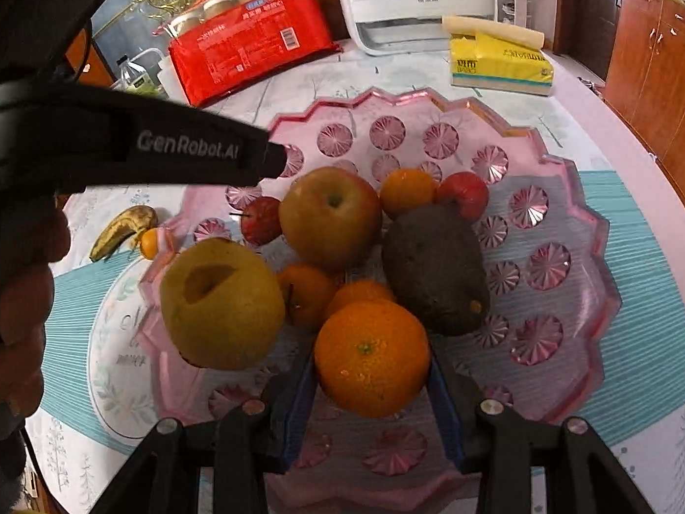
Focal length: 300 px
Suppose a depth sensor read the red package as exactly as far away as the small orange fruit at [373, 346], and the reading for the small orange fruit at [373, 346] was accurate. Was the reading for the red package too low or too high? too low
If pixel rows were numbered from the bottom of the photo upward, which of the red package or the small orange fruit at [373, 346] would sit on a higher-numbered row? the red package
